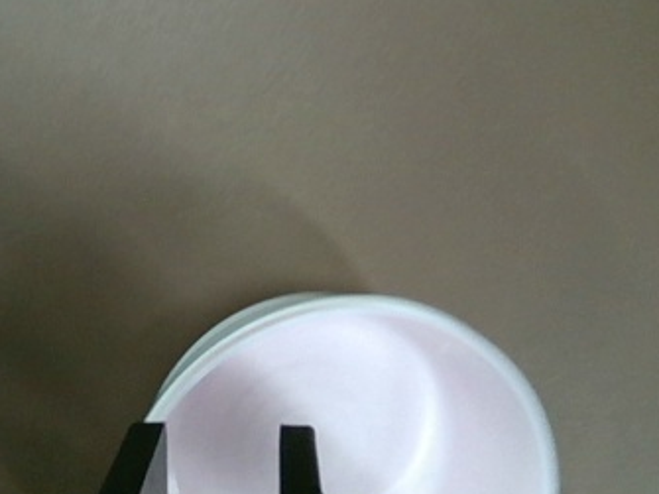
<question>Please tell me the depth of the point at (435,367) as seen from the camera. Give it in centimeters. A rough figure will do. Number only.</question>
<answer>24</answer>
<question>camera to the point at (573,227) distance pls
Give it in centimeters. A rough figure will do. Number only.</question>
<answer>27</answer>
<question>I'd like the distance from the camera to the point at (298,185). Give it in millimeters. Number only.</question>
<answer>237</answer>
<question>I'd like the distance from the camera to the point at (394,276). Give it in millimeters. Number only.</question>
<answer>252</answer>
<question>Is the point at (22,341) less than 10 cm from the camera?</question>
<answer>no</answer>
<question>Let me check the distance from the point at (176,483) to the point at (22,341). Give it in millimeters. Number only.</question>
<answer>63</answer>
